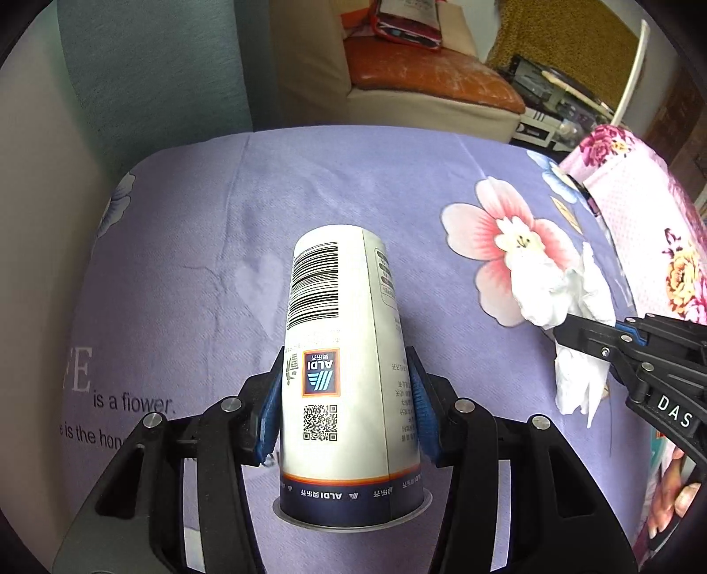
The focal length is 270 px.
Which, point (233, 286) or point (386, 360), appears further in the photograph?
point (233, 286)

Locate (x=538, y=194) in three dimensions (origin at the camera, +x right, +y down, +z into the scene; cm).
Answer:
(22.2, -10.7, 24.1)

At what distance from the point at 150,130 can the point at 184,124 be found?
52mm

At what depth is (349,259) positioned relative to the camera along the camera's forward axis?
0.326 ft

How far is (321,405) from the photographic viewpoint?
0.249 feet

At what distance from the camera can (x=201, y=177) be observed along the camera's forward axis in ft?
0.727

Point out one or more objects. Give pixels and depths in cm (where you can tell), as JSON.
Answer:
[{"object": "pink floral quilt", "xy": [640, 212]}, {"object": "lilac sheet", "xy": [185, 247], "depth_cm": 18.7}, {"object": "ALDI logo", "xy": [322, 373], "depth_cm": 8.0}, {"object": "orange leather cushion", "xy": [423, 84], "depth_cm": 60.1}]

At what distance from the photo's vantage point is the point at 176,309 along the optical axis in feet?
0.544

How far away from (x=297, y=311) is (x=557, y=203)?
326 mm

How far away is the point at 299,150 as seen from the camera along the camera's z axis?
0.785 ft

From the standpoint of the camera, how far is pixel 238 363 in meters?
0.154

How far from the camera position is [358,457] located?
0.067 m

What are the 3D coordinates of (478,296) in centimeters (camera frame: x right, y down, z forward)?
(9.7, 0.7, 18.2)

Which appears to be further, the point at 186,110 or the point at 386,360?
the point at 186,110

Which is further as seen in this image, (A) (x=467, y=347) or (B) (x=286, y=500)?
(A) (x=467, y=347)

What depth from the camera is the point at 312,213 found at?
0.206 m

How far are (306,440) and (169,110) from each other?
0.397 m

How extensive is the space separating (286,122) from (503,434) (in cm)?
85.5
